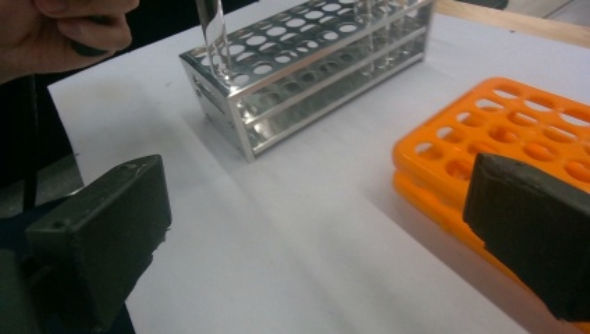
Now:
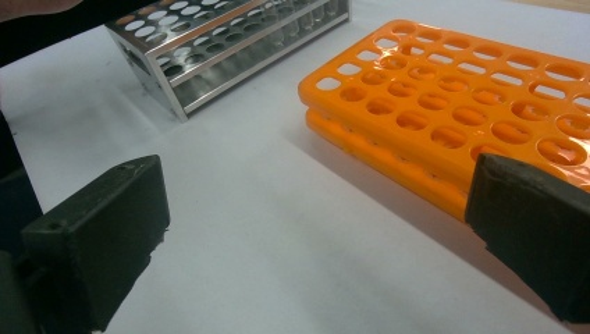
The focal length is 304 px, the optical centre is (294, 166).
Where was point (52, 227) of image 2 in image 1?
on the gripper
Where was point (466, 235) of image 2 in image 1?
out of view
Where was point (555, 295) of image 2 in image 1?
on the gripper
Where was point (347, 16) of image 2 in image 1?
[421, 55]
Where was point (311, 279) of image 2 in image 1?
out of view
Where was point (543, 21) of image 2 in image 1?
out of view
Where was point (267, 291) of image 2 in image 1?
out of view
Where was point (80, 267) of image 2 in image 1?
on the gripper
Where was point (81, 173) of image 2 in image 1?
hidden
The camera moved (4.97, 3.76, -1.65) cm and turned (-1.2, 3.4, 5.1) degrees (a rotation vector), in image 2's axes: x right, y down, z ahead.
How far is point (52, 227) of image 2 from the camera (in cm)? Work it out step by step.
Match in image 1: it moves with the camera, so can't triangulate
Depth: about 5.7 cm
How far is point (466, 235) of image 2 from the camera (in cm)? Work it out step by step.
Match in image 1: out of view, so can't triangulate
Depth: about 17.5 cm
